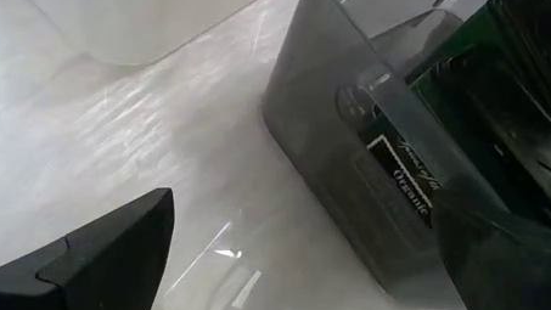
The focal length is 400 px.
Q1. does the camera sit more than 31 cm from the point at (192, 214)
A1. No.

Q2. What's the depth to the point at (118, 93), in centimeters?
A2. Its depth is about 16 cm.

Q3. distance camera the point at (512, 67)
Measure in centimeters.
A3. It's 12 cm away.

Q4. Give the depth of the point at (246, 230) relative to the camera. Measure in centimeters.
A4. Maybe 16 cm.

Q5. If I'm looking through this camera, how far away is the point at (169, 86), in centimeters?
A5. Looks like 17 cm.

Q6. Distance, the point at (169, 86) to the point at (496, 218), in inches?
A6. I get 5 in.

